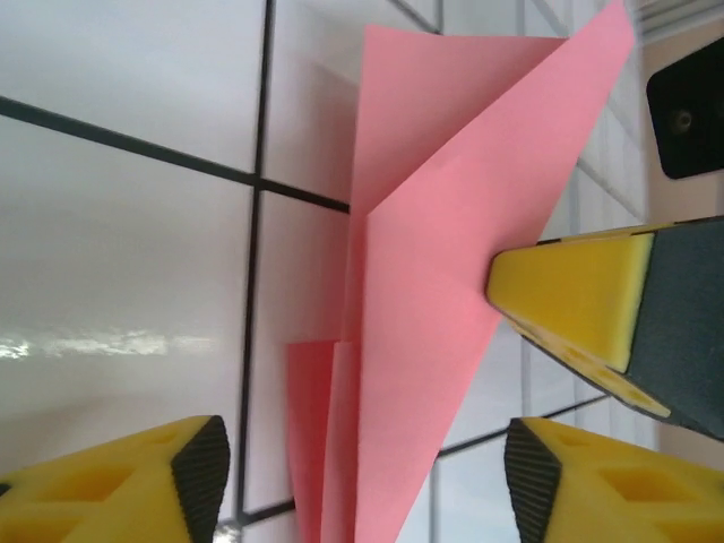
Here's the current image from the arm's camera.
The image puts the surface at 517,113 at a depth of 126 mm.
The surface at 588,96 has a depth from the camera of 134 mm.
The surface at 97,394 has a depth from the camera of 102 mm.
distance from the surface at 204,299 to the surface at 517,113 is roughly 102 mm
